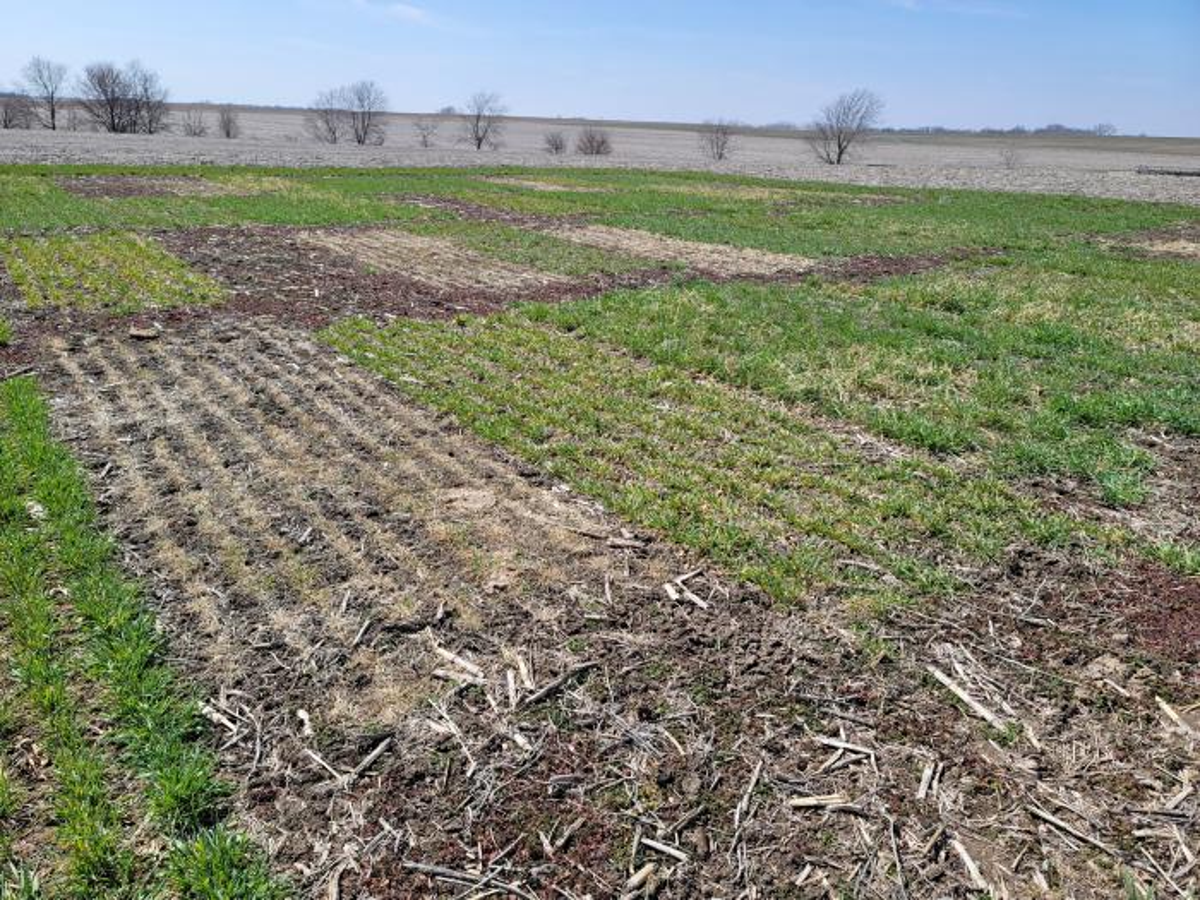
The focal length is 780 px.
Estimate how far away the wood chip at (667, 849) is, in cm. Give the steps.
Edge pixels: (641, 838), (689, 859)
Real size ≈ 24.4 cm
Apparent size = √((689 - 641)² + (859 - 838)²) = 52 px
Depth = focal length × real size / apparent size = 780 × 24.4 / 52 = 366.0 cm
